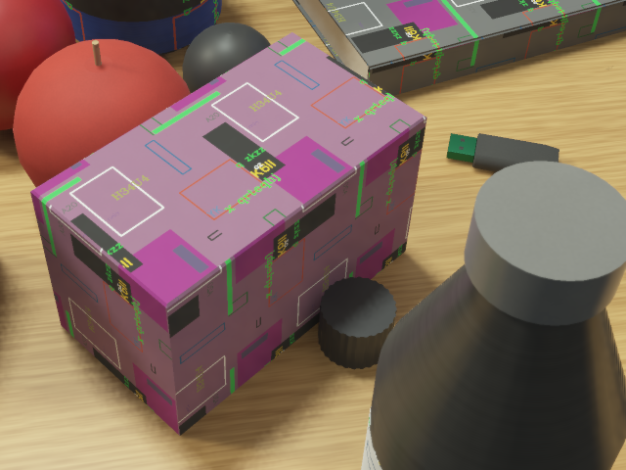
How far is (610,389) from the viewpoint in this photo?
216mm

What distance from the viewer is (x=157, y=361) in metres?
0.34

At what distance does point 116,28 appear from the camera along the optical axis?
0.48 metres

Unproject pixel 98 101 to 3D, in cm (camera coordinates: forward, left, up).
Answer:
(38.7, 7.9, 4.9)

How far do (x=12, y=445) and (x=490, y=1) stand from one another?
30.4 centimetres

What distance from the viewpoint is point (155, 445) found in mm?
365

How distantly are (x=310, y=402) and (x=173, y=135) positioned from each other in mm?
107

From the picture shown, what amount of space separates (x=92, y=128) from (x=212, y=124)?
1.98 inches

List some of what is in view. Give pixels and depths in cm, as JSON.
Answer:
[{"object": "box", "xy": [229, 223], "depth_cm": 33.6}, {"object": "cap", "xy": [355, 321], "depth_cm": 38.0}]

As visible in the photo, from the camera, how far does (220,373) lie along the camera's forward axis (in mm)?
364

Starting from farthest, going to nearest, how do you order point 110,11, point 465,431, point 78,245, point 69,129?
1. point 110,11
2. point 69,129
3. point 78,245
4. point 465,431

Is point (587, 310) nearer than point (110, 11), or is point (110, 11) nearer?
point (587, 310)

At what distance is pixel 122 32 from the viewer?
1.594ft

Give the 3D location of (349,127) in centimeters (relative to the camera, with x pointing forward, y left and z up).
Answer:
(36.8, -1.3, 3.7)

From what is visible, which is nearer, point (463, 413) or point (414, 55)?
point (463, 413)

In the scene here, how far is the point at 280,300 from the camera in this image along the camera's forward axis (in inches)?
14.45

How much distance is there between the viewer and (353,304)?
1.263ft

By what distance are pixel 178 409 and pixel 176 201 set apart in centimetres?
7.1
